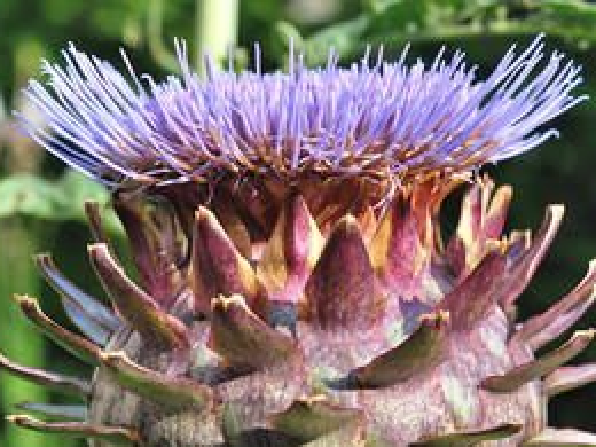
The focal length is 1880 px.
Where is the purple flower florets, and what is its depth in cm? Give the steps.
Pixel: (296, 120)
Endpoints: (26, 129), (581, 97)
Span in the image = sqrt((581 - 26)**2 + (129 - 97)**2) = 556 px
Physical span ~ 9.3 cm
Depth = focal length * physical span / span in the image = 1880 * 9.3 / 556 = 31.4 cm
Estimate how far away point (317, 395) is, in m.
0.299
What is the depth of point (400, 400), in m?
0.301
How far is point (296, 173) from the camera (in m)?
0.309
